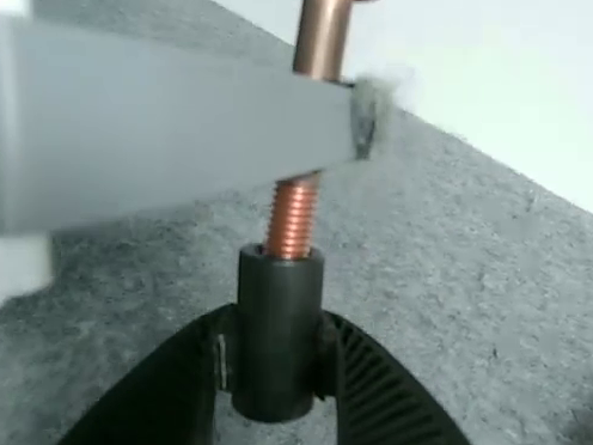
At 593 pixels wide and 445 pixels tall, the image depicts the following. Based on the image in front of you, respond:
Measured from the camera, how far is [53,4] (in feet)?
1.634

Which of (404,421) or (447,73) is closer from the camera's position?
(404,421)

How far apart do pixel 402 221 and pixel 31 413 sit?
24.4cm

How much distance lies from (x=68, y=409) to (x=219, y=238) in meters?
0.123

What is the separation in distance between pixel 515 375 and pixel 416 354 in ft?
0.181

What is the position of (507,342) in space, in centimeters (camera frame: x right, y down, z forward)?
(11.7, 6.7, 29.8)

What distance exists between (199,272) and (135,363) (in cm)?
6.3

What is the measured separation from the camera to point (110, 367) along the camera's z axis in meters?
0.230

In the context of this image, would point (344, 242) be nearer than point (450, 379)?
No

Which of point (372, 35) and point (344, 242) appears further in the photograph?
point (372, 35)

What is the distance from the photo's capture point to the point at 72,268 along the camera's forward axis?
0.266 metres

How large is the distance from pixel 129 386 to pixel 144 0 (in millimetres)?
544

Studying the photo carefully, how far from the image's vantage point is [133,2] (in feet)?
1.788

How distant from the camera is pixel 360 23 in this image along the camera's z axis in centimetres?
50.2

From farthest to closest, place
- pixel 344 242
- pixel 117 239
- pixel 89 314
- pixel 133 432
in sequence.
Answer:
pixel 344 242, pixel 117 239, pixel 89 314, pixel 133 432

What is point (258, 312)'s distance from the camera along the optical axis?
115 millimetres

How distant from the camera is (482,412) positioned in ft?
0.844

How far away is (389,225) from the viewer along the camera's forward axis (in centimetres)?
35.7

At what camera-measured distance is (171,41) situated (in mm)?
497

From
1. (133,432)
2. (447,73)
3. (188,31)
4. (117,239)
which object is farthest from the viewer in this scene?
(188,31)

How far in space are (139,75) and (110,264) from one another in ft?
0.746

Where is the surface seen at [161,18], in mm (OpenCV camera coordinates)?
(-132, -200, 532)

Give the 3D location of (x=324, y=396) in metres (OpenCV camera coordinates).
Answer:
(0.006, 0.038, 0.119)
